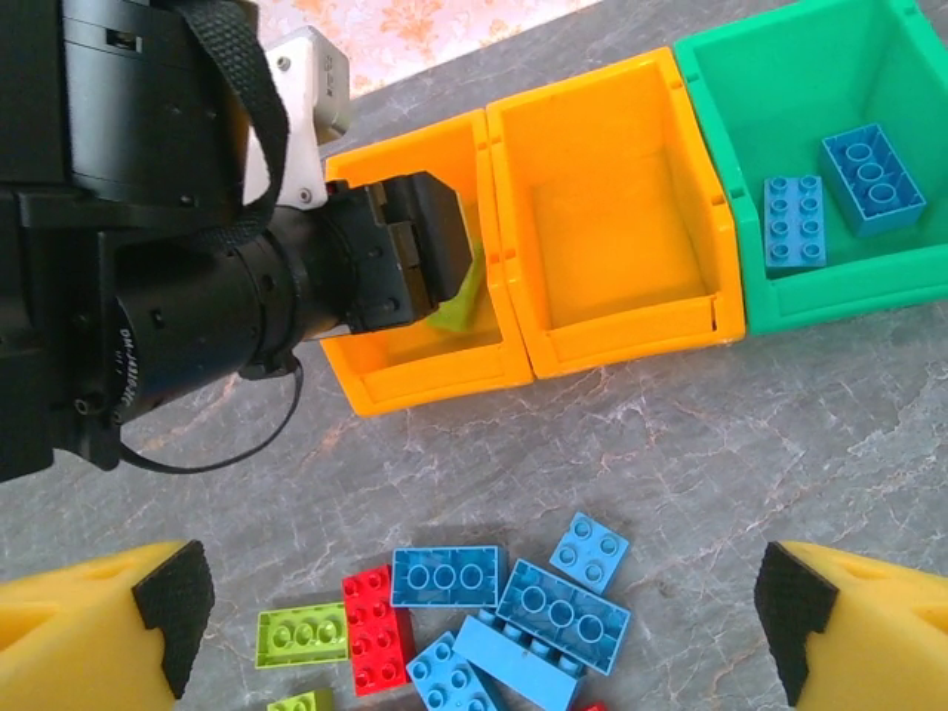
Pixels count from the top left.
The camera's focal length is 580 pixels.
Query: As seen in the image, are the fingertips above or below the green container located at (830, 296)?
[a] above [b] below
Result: [b] below
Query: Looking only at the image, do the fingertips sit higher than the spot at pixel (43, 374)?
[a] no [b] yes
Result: [a] no
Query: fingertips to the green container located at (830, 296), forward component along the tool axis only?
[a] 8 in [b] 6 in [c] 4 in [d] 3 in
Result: [a] 8 in
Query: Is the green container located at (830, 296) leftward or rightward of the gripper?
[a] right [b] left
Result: [a] right
